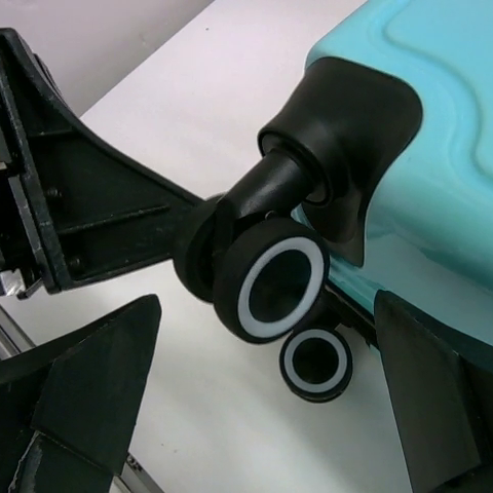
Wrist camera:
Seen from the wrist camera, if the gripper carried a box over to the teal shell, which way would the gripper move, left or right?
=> right
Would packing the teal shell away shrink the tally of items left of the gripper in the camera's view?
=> no
